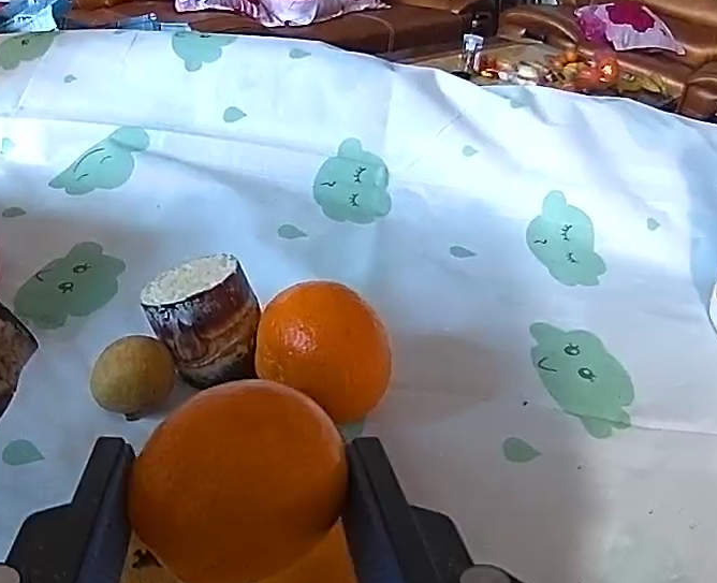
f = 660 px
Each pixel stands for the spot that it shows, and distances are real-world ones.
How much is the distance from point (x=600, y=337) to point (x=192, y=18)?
about 2079 mm
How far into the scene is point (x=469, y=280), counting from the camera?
about 305 mm
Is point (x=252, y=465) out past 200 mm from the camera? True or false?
false
